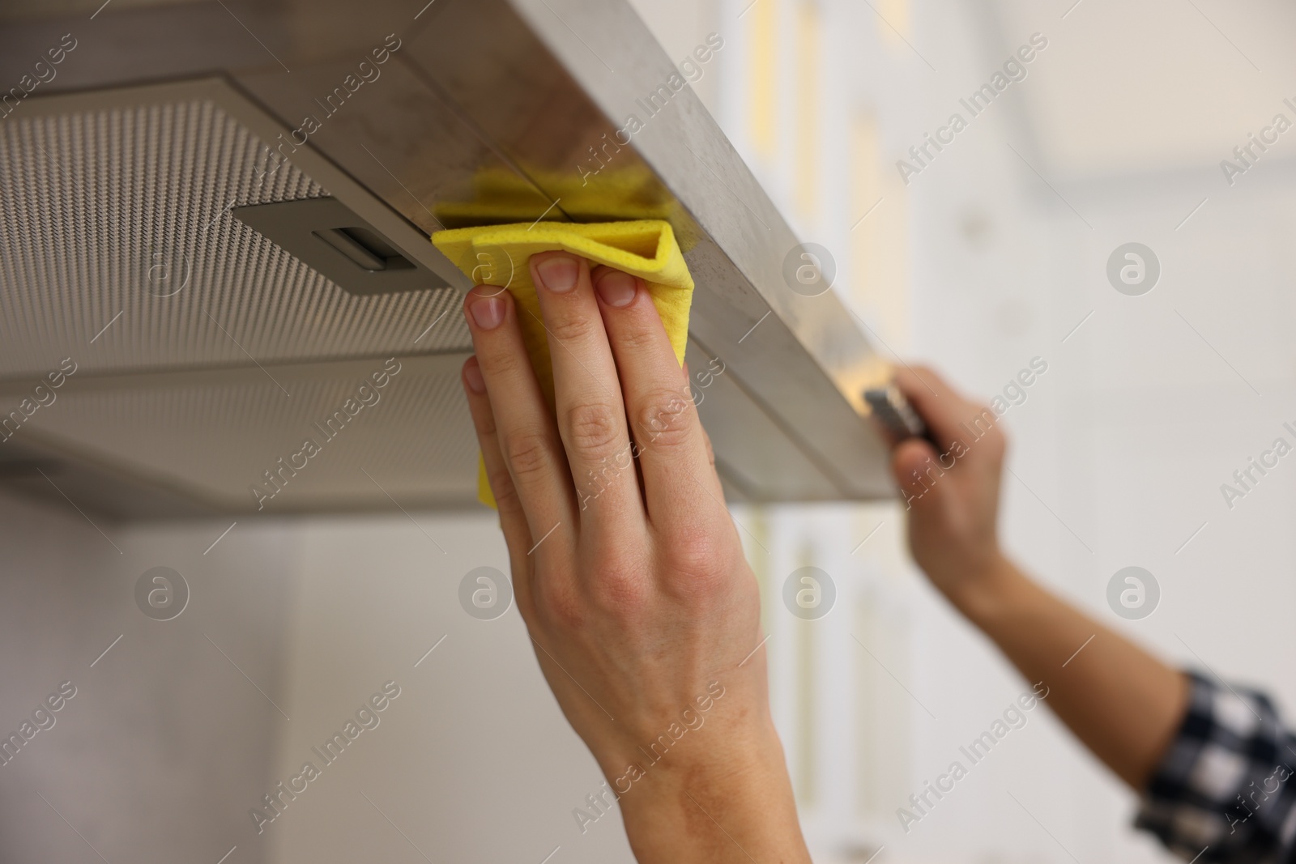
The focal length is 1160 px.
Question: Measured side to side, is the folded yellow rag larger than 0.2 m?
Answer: no

